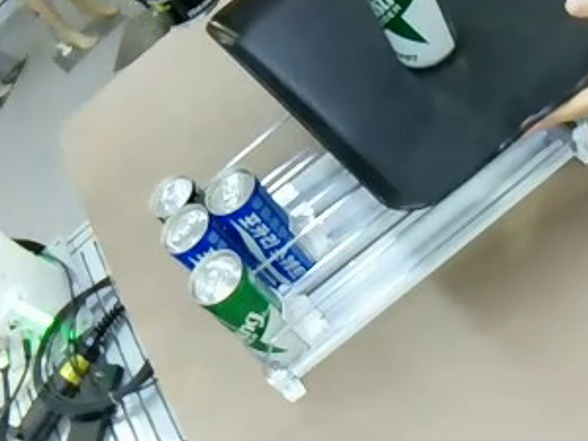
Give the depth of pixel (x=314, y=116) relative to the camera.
63.7 cm

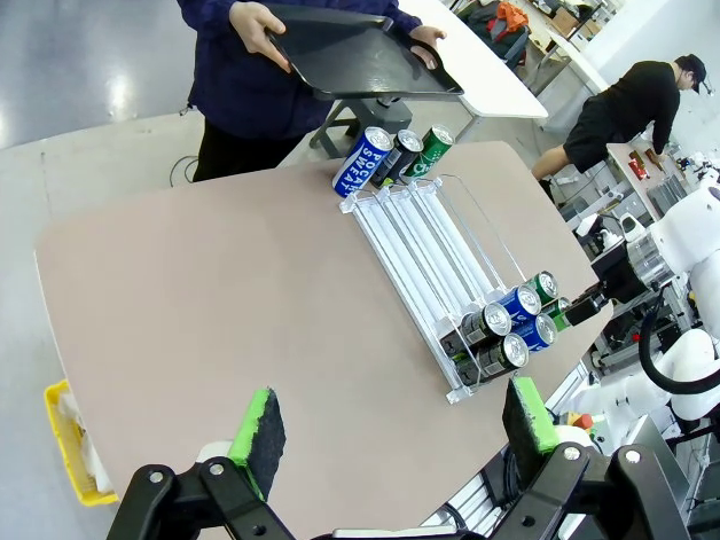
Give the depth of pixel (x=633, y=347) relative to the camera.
218.4 cm

